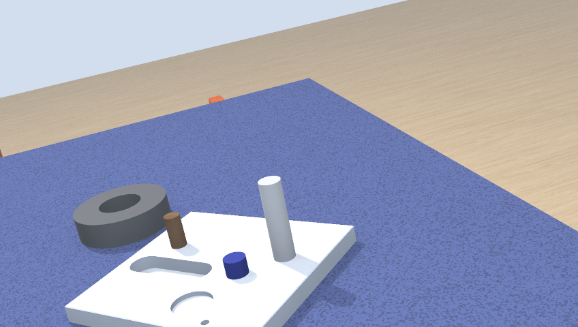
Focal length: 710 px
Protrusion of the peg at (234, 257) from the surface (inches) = 0.4
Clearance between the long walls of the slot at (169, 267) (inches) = 0.8
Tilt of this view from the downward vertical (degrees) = 69
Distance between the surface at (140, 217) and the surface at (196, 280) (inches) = 4.2
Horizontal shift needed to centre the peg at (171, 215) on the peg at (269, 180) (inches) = 3.2
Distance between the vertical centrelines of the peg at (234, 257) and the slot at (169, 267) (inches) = 1.9
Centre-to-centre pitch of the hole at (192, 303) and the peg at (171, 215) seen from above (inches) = 3.1
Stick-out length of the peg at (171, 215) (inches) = 0.9
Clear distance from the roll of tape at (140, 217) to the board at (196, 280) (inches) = 0.9
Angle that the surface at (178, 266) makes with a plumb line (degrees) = 0
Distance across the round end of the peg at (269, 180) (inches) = 0.5
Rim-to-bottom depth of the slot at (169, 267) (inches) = 0.4
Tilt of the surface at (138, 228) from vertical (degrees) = 0
